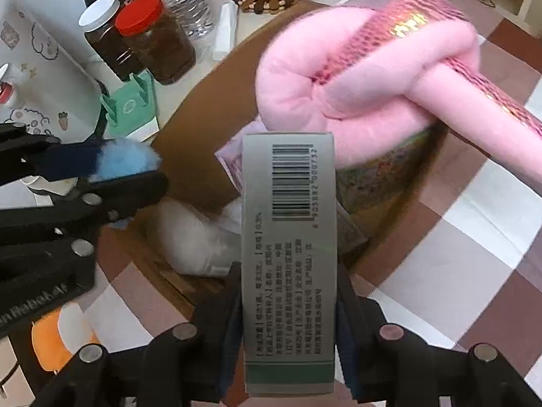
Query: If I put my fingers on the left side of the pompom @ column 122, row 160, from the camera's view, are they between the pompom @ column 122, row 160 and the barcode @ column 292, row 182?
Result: no
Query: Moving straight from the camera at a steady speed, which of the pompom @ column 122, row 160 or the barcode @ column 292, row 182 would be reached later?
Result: the pompom
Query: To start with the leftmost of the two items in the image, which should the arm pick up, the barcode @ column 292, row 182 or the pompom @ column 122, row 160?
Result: the pompom
